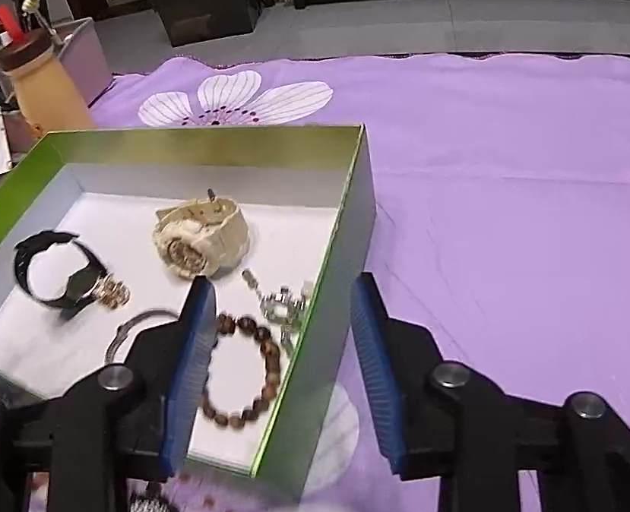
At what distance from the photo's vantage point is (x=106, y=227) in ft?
1.198

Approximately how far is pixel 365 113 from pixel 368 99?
24mm

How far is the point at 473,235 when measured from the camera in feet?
0.977

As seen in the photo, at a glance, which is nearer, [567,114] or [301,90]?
[567,114]

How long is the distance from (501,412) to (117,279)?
0.308m

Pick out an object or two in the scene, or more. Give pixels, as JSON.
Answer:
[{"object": "brown bead bracelet", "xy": [243, 372]}]

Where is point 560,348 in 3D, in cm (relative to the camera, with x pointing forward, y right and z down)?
(23.4, 13.7, 5.7)

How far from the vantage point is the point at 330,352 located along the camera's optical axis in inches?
9.14

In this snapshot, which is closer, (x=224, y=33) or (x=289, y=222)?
(x=289, y=222)

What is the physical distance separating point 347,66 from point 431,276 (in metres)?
0.286

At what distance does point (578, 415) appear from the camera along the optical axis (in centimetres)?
7.1

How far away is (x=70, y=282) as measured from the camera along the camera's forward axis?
32.2 centimetres

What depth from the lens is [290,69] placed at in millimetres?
487

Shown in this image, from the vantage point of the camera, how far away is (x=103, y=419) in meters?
0.070

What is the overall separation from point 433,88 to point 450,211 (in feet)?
0.540

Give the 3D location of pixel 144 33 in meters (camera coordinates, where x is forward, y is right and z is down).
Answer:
(1.954, -0.821, -1.047)

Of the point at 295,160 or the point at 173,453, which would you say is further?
the point at 295,160

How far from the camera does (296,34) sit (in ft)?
5.148
